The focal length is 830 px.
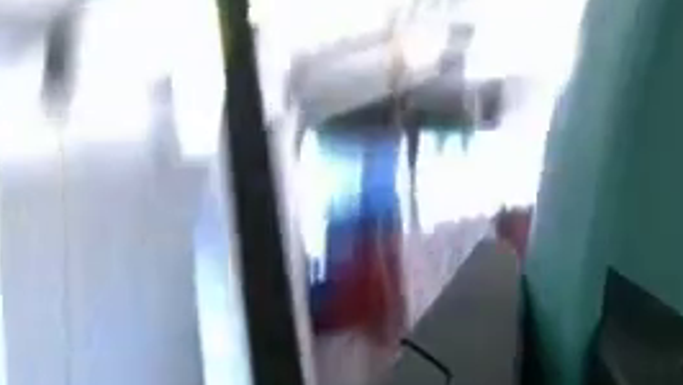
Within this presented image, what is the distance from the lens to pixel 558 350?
80 mm

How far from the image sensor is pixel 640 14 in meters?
0.083

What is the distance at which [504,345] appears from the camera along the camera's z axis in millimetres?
73

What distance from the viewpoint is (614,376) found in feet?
0.218

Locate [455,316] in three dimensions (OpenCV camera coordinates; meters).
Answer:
(0.011, 0.012, 0.078)

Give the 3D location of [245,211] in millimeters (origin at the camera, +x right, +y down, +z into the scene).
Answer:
(-70, 14, 649)

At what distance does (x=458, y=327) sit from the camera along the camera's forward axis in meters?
0.076

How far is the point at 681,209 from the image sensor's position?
126 mm

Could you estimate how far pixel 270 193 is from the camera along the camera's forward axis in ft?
2.109

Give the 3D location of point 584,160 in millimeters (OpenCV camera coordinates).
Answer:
(25, -3, 83)

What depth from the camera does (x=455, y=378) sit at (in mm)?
67

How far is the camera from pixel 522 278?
8.7cm
